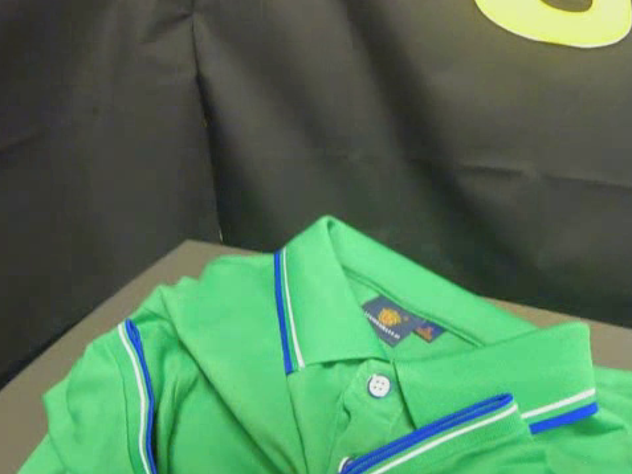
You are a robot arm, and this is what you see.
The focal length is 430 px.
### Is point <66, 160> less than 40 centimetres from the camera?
Nope.

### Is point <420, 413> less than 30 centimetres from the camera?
Yep.

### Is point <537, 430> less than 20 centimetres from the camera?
Yep.

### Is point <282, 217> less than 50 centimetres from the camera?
Nope.

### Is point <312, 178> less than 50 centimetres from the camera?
Nope.

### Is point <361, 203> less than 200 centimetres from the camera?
Yep.

